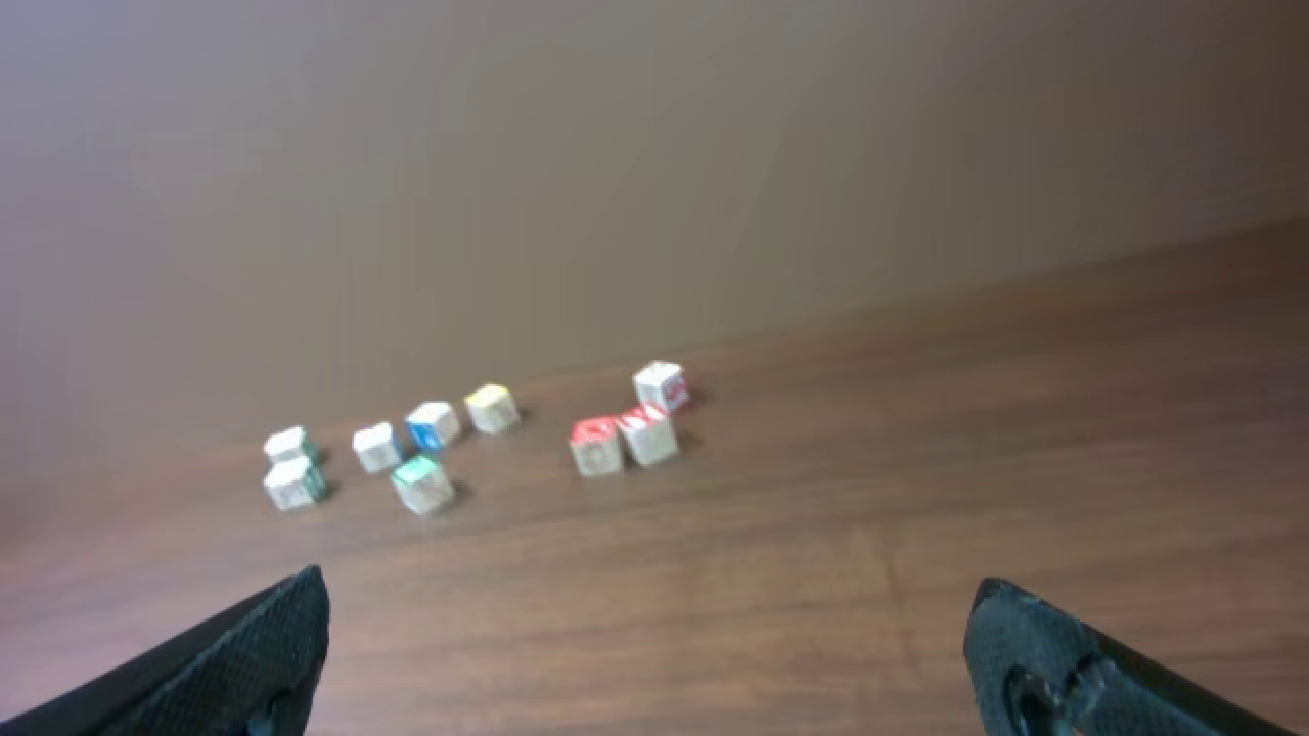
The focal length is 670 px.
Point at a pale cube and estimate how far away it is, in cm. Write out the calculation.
Pixel: (598, 448)
Edge pixels: (590, 419), (601, 473)
Apparent size = √((601 − 590)² + (473 − 419)²) = 55 px
True size ≈ 3.9 cm
Distance = focal length × true size ÷ apparent size = 670 × 3.9 ÷ 55 = 47.5 cm
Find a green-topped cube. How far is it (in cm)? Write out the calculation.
Pixel: (420, 481)
Edge pixels: (409, 460), (436, 510)
Apparent size = √((436 − 409)² + (510 − 460)²) = 57 px
True size ≈ 4.3 cm
Distance = focal length × true size ÷ apparent size = 670 × 4.3 ÷ 57 = 50.5 cm
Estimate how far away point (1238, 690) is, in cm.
24.1
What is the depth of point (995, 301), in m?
0.56
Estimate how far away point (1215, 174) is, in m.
0.55
